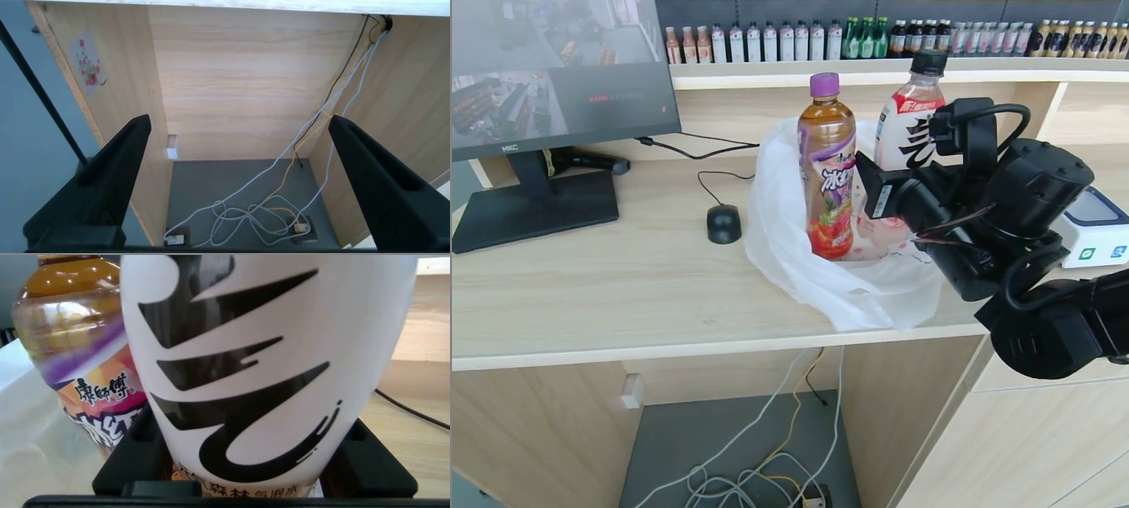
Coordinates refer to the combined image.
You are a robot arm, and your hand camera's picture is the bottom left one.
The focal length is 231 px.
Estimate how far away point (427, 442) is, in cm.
24.8
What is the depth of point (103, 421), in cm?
10.3
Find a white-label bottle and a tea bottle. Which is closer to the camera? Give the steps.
White-label bottle: at (267, 360), depth ≈ 5.0 cm
Tea bottle: at (77, 360), depth ≈ 9.0 cm
Comparison: 5.0 < 9.0
Closer to the camera: white-label bottle
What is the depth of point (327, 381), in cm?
5.4
